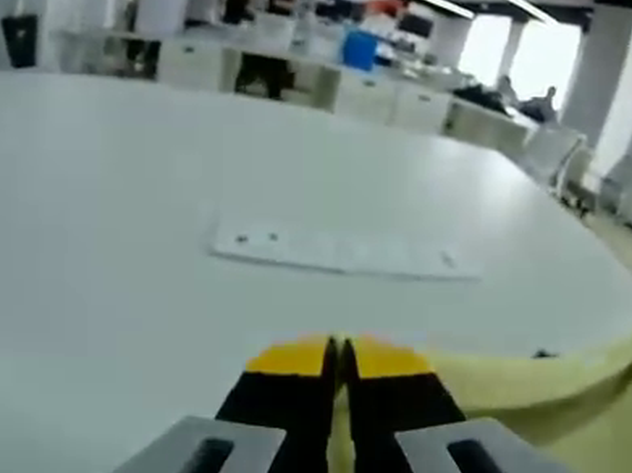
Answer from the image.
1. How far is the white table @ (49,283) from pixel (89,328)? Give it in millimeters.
That's roughly 62 millimeters.
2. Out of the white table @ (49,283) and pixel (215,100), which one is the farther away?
It would be pixel (215,100).
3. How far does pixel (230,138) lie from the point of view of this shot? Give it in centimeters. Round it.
I'd estimate 53 centimeters.
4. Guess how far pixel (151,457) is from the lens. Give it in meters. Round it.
The depth is 0.05 meters.
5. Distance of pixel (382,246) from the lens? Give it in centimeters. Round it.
37 centimeters or so.
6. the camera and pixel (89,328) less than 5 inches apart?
no
